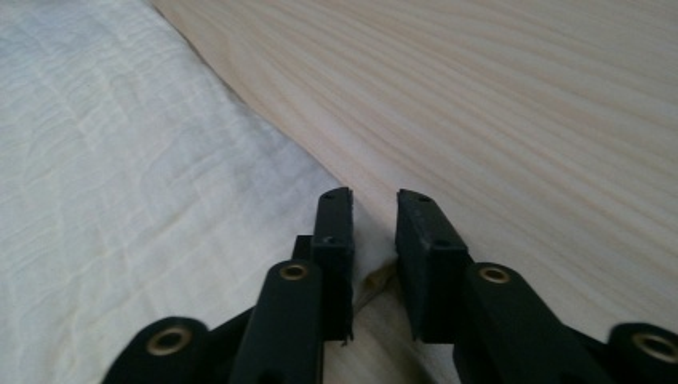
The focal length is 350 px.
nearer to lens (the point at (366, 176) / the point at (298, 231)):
the point at (298, 231)
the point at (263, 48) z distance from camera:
17.0 cm
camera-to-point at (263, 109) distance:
14.9 cm
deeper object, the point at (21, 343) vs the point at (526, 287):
the point at (21, 343)
